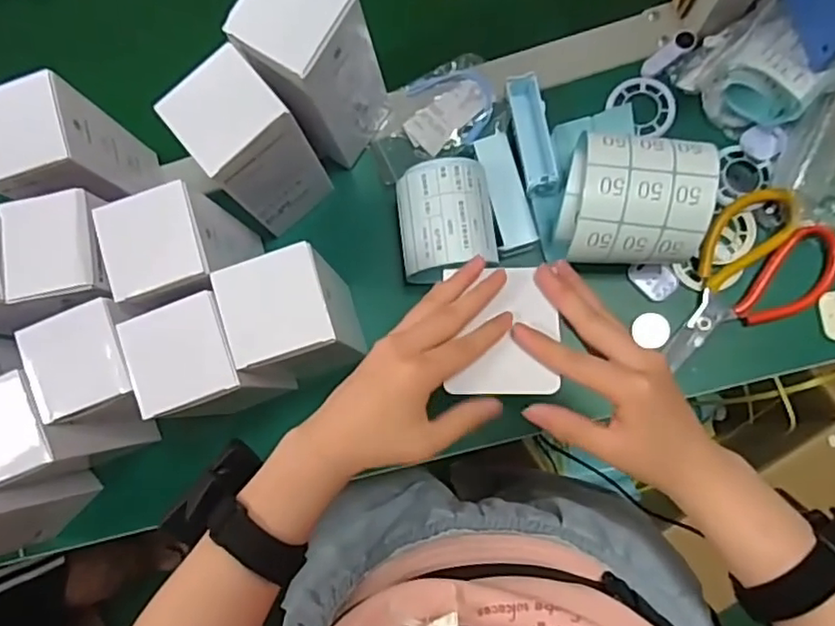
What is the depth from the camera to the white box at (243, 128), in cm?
50.8
